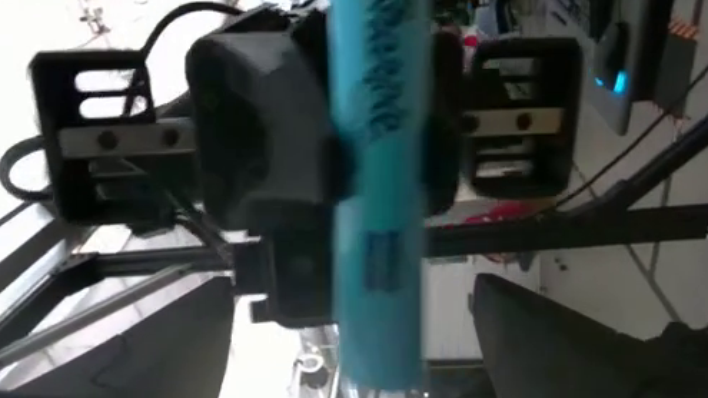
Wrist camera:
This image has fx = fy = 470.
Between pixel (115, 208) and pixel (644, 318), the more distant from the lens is pixel (644, 318).
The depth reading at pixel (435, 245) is 0.645 meters.
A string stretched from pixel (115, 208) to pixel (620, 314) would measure 4.042 meters.
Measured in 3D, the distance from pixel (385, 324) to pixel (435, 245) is 0.569 meters.
